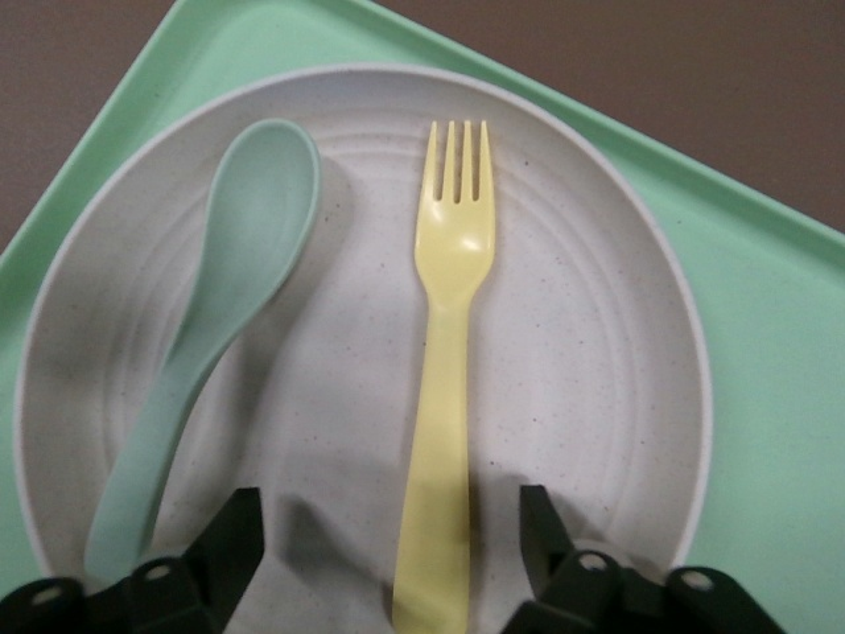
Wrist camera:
- distance from fingertips to the spoon near (266, 188): 10.8 cm
- tool tip to the tray near (763, 267) along axis: 0.5 cm
- forward reach from the jaw tips to the fork near (456, 218): 0.7 cm
- Image up/down needed from the gripper axis for the tray near (763, 267): up
